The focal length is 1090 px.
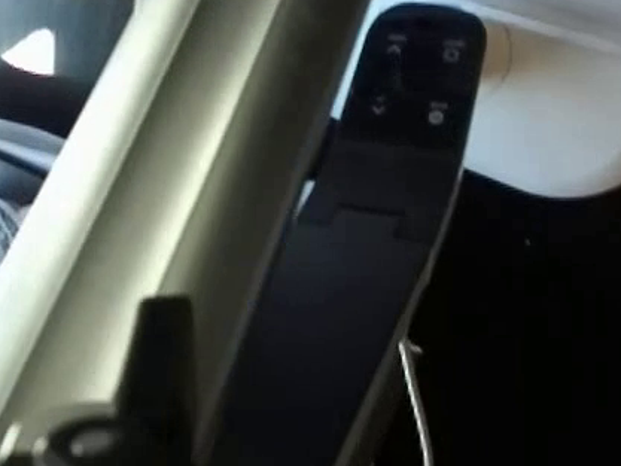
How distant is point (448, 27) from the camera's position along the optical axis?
1.237ft

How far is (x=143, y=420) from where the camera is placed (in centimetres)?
12.5

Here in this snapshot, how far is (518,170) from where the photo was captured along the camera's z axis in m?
0.422

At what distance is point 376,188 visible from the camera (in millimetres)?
336

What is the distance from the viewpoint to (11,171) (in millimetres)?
480

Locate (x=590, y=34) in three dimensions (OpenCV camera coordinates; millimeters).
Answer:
(96, -68, 376)

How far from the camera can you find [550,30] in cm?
37.7

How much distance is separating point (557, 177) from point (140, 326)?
301mm

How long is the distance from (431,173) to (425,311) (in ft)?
0.541

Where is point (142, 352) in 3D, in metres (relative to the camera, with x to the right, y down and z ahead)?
(-0.021, 0.015, 0.138)

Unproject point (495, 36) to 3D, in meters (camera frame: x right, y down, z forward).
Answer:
(0.065, -0.070, 0.388)

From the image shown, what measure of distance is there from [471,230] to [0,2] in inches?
8.80

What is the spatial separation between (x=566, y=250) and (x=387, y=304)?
0.177m

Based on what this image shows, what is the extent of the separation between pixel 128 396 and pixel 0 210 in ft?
1.255

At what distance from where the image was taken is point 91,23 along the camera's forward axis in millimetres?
458

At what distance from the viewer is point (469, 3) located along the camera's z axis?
37.9cm

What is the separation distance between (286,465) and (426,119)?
14.0 cm

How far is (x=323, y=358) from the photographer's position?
0.283m
